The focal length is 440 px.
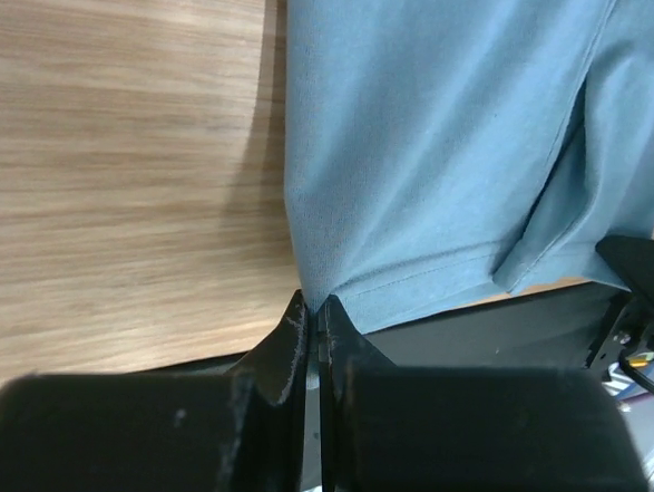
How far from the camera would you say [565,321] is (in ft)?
0.974

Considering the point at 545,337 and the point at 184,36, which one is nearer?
the point at 184,36

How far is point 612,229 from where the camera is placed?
0.253 meters

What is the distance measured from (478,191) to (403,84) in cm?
6.5

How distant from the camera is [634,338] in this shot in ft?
1.142

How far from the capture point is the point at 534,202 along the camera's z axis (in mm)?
217

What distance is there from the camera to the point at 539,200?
0.219m

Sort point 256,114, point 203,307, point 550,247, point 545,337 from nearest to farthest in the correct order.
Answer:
point 256,114
point 203,307
point 550,247
point 545,337

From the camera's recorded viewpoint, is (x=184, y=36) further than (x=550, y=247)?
No

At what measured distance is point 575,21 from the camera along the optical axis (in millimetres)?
171

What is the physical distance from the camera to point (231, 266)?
15.8 cm

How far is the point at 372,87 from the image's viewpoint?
147 mm

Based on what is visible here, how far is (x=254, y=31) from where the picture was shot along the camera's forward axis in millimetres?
124

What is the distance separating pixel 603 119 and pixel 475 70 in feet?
0.279

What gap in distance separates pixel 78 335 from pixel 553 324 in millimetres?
276

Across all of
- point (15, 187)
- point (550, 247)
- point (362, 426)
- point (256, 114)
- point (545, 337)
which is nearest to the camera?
point (362, 426)

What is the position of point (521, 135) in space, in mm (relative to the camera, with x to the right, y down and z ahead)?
(84, -48, 189)

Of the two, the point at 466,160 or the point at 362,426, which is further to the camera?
the point at 466,160

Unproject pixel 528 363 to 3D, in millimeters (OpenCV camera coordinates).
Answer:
(140, 81, 301)

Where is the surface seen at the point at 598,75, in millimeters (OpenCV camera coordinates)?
(120, -75, 192)

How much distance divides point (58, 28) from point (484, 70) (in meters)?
0.138

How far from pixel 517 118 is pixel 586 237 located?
102 mm

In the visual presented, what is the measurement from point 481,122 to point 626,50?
0.266 ft
